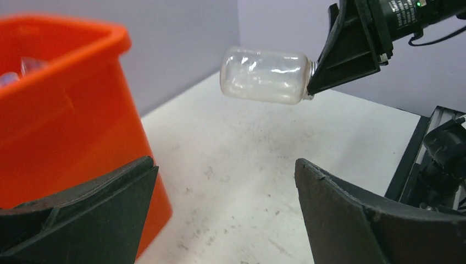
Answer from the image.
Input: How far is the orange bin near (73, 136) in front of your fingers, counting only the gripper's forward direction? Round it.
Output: 8 centimetres
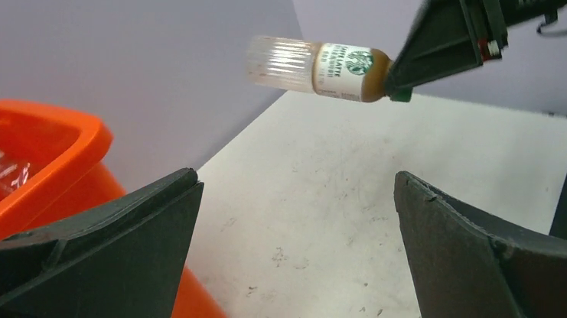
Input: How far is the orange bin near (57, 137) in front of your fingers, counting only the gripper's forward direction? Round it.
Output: 13 centimetres
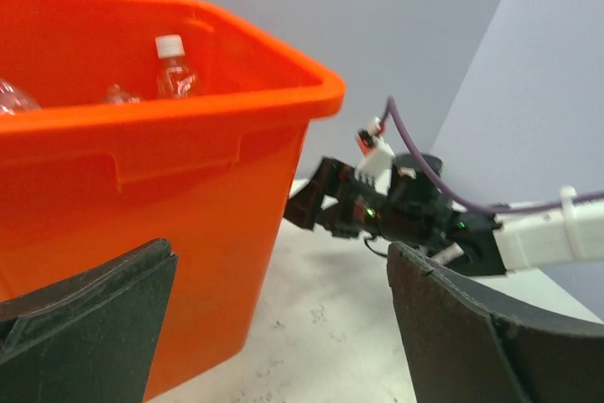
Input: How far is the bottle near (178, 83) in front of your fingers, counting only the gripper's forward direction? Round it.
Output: 30 centimetres
